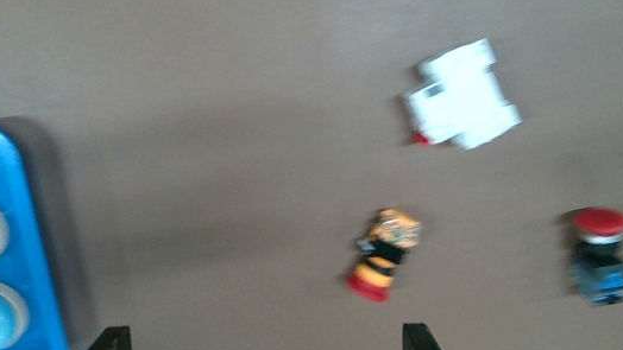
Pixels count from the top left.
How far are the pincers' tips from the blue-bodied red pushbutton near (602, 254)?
34.6 cm
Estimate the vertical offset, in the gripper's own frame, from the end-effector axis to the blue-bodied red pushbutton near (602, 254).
down by 4.0 cm
